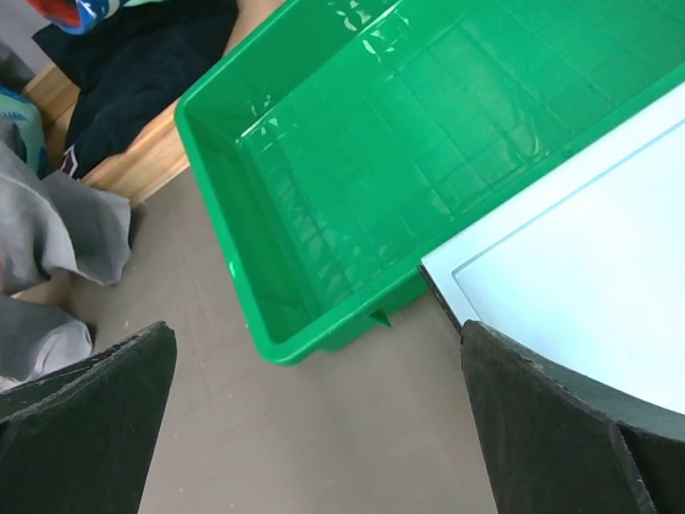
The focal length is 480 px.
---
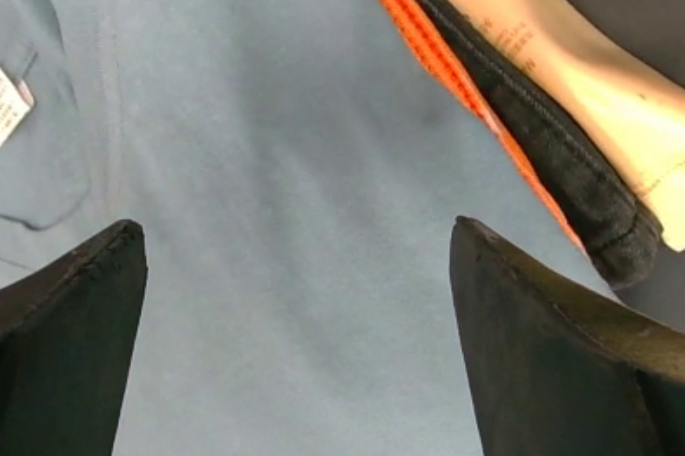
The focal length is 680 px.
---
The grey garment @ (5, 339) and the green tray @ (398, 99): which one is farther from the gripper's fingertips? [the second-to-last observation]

the grey garment

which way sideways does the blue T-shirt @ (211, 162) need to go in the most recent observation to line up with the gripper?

right

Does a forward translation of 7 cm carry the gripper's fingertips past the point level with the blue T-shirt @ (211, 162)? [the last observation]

yes

